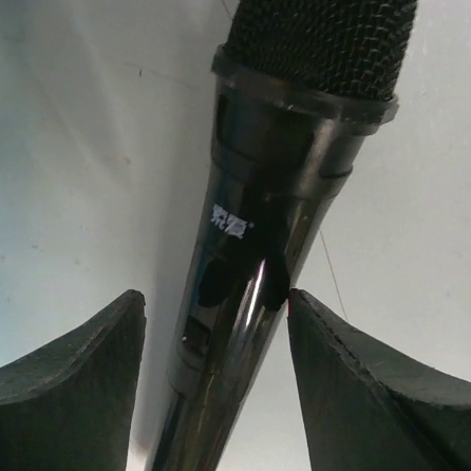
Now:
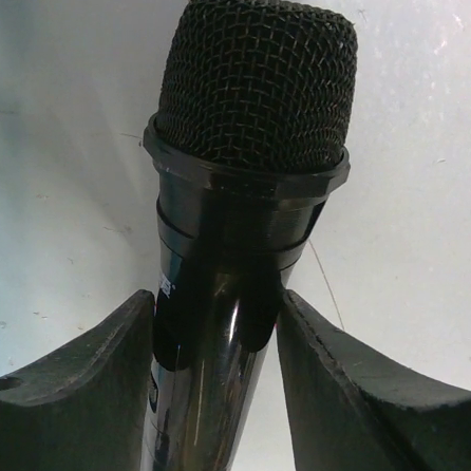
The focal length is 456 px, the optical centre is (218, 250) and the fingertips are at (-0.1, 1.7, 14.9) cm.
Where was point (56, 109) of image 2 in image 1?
[63, 36]
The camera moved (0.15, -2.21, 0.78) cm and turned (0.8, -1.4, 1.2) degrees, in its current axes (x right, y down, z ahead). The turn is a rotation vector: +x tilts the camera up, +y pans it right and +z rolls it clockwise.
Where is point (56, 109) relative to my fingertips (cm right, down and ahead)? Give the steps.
In image 1: (63, 36)
Lens distortion: small
Corrected for the turn = (63, 36) rotated by (-0.8, 1.4, -1.2) degrees = (72, 49)
Shift in y = 49 - 109 = -60 px
Pixels from centre = 49 - 250 = -201 px
Depth = (focal length * move down - pixels from centre * move ahead) / shift = (456 * (-2.21) - (-201) * 0.78) / (-60) = (-1007.76 - (-156.78)) / (-60) = -850.98 / (-60) = 14.2 cm
Right of the camera = (x - centre x) * depth / focal length = (56 - 218) * 14.2 / 456 = -5.0 cm
Down from the camera = (y - centre y) * depth / focal length = (109 - 250) * 14.2 / 456 = -4.4 cm
From the fingertips = (right, down, depth) - fingertips = (-5.0, -4.4, 14.2) - (-0.1, 1.7, 14.9) = (-4.9, -6.1, -0.7) cm
Is that point where the fingertips would close? no
